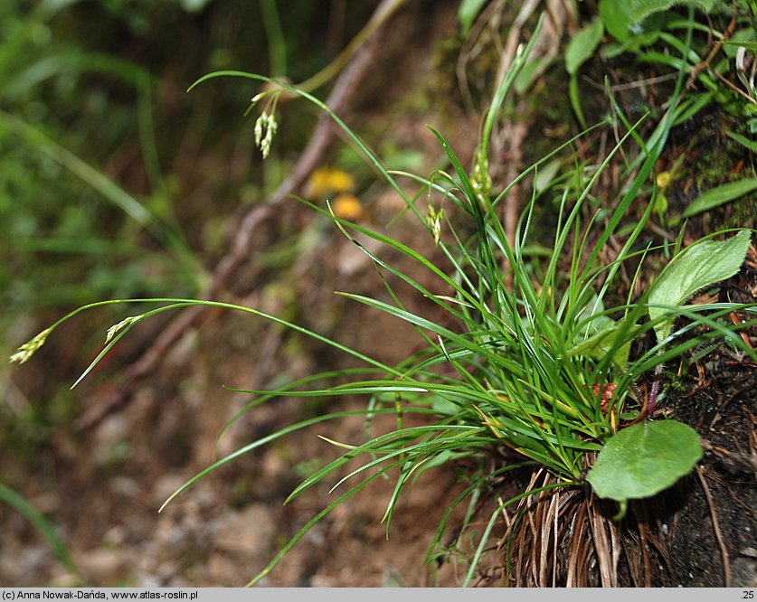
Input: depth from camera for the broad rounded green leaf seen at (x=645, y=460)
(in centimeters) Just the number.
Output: 26.4
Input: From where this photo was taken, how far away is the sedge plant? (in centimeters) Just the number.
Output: 29.3
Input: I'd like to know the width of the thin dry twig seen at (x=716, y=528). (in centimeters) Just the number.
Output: 0.2
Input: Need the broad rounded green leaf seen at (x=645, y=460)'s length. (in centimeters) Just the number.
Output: 4.0
